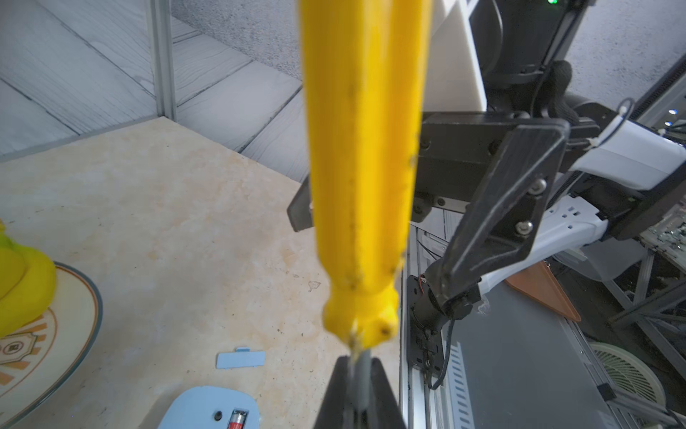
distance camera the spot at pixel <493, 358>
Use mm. 476
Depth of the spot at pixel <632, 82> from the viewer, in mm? 498
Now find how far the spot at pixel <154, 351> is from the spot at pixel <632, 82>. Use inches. 37.1
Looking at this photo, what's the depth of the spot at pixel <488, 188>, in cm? 9.4
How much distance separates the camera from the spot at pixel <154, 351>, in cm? 27.9
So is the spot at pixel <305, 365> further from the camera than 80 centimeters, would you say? no
